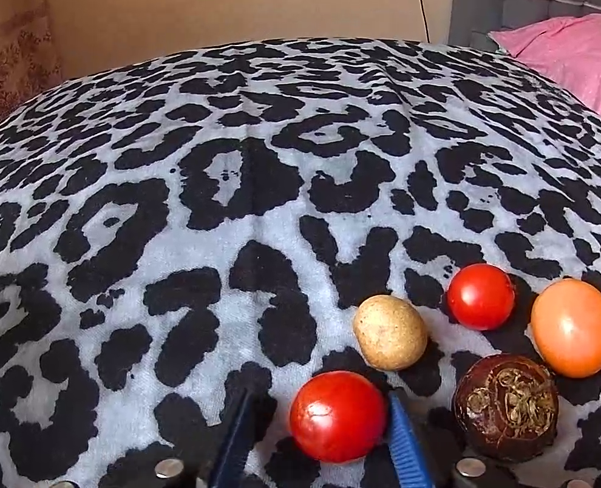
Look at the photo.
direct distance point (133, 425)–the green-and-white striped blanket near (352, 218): Not in the image
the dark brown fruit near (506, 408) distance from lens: 98 mm
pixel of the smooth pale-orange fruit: (574, 327)
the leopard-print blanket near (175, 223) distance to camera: 183 mm
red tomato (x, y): (337, 417)
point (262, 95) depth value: 288 mm
